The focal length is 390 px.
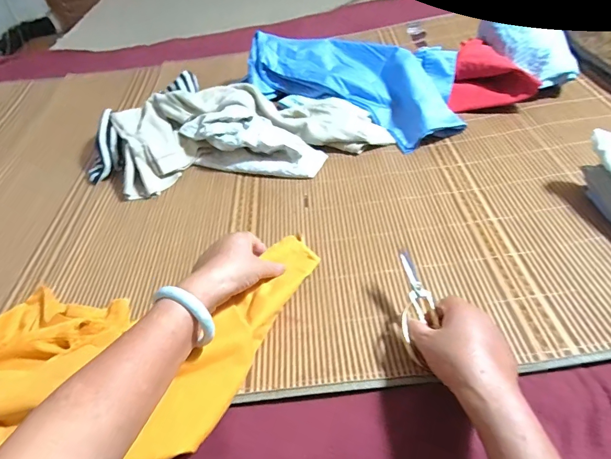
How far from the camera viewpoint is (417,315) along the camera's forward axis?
1.377 feet

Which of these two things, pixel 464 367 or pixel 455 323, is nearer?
pixel 464 367

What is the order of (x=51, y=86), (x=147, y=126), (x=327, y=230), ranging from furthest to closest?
(x=51, y=86) > (x=147, y=126) > (x=327, y=230)

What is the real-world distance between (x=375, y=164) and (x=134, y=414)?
1.749 feet

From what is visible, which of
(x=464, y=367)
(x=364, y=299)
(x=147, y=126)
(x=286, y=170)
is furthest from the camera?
(x=147, y=126)

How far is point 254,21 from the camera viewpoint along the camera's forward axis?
131.6cm

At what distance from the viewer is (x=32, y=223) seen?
67.2 cm

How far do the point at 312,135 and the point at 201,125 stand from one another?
0.666ft

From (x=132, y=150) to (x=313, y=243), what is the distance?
373 mm

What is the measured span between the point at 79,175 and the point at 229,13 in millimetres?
927

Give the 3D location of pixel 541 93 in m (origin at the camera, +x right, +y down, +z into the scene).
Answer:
(0.453, -0.260, 0.739)

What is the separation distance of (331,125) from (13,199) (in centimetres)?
62.4

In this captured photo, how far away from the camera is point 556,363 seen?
40.2 centimetres

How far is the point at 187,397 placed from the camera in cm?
38.3

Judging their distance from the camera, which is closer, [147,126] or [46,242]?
[46,242]

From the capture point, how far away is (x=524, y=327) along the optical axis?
17.29 inches

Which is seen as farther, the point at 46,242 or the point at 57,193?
the point at 57,193

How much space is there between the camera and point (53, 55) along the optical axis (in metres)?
1.287

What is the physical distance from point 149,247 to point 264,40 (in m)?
0.537

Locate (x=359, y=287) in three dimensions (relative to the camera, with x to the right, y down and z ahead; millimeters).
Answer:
(71, 76, 509)

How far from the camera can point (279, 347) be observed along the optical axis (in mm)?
454

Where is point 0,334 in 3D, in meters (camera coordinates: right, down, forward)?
(-0.384, 0.131, 0.486)

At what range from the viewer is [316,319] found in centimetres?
48.1
